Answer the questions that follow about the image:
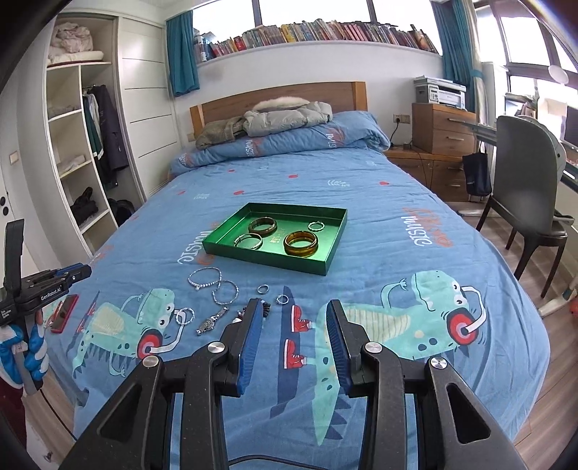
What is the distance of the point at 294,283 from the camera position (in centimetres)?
40.0

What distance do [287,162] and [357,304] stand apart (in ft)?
3.250

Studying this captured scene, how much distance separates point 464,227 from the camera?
49.4cm

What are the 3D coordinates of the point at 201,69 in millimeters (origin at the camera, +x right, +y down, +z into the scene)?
(-863, -1634, 1434)

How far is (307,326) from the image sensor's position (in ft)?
1.079

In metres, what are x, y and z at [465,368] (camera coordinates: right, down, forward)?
(0.244, 0.174, 0.210)

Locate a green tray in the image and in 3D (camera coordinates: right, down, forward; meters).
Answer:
(253, 253), at (-0.084, 0.014, 0.449)

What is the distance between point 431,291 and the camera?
33.5 cm

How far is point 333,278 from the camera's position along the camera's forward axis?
40.1 centimetres

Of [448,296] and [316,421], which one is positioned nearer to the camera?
[316,421]

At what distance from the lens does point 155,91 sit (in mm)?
1322

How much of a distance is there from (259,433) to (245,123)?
1575mm

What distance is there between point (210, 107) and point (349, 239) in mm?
1891

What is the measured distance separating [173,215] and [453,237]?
921mm

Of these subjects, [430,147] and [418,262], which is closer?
[418,262]

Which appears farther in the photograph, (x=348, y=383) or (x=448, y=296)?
(x=448, y=296)

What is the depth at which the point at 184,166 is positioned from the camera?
4.598ft

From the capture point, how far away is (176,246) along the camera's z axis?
1.854ft
